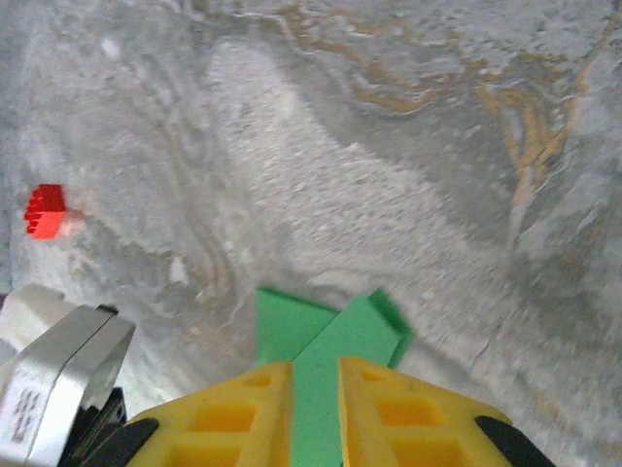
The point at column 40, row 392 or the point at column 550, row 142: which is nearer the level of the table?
point at column 550, row 142
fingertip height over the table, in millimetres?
47
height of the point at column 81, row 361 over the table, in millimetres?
77
